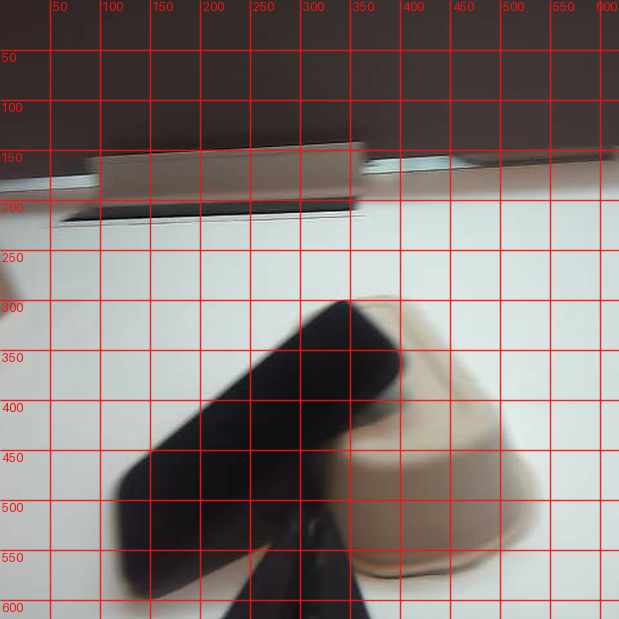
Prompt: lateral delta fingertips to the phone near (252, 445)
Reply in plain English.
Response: The arm's lateral step to align the jaws with the phone near (252, 445) is 4.9 cm left.

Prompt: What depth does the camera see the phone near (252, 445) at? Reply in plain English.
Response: The distance from the camera to the phone near (252, 445) is 27.7 cm.

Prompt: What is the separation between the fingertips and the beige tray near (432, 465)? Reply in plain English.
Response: Measured from the fingertips, the beige tray near (432, 465) is 17.6 cm away.

